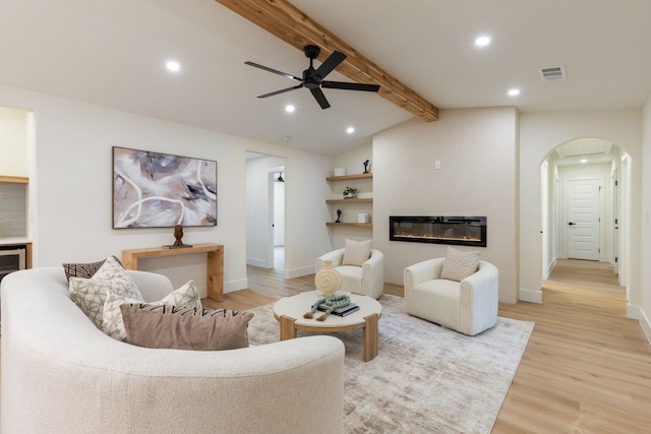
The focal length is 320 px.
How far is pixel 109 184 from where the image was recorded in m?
3.73

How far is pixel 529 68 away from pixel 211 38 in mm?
3027

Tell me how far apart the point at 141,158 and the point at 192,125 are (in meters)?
0.86

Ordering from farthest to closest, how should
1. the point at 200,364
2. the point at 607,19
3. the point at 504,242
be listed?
the point at 504,242 → the point at 607,19 → the point at 200,364

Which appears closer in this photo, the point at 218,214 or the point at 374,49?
the point at 374,49

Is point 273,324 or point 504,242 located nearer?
point 273,324

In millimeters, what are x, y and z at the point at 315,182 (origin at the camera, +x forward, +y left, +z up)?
(6535, 199, 714)

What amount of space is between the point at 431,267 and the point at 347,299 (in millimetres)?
1451

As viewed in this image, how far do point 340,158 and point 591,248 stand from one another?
6592 millimetres

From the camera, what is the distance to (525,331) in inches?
131

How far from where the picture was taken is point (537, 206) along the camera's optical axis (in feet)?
14.6

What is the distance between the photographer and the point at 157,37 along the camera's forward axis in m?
2.67

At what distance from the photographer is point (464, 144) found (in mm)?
4699

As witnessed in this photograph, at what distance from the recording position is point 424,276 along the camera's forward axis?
149 inches

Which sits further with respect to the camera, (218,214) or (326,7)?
(218,214)

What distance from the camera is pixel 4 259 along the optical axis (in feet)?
10.5

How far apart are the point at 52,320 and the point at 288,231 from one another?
5.00 m

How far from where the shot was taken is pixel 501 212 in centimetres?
440

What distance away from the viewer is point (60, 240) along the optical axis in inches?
134

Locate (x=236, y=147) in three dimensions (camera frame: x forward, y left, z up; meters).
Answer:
(5.06, 1.42, 1.11)

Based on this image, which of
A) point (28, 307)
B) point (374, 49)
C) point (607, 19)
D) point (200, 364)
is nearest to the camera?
point (200, 364)

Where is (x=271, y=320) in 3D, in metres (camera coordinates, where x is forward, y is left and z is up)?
(3.64, 0.63, -1.19)

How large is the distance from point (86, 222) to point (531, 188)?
5.68 m
